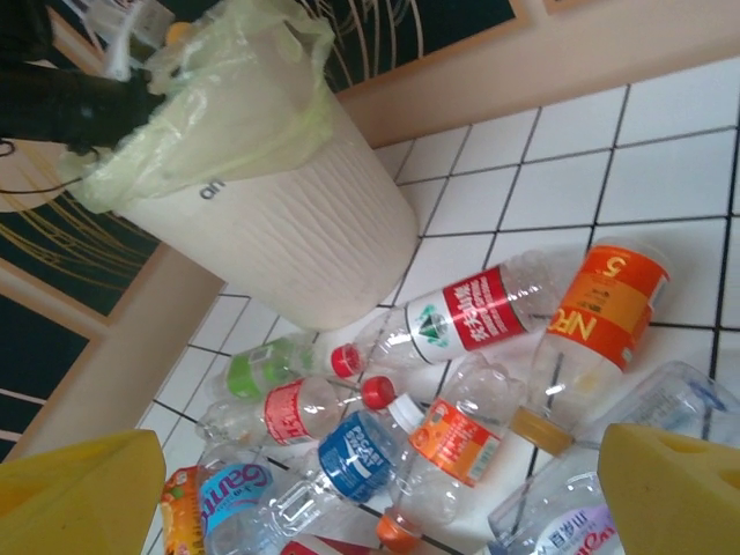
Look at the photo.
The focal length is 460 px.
<question>With fingers that open to 0.9 inches, is the orange label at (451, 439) too wide for the gripper to close around it? Write 1 for yes and 0 for no.</question>
<answer>1</answer>
<question>Considering the location of the white cap at (405, 411), what displacement along the camera's left/right, up/down and forward/back would the orange label at (451, 439) need to reach it? I need it in inches.</question>
<answer>1.1 inches left, 0.3 inches up and 1.9 inches forward</answer>
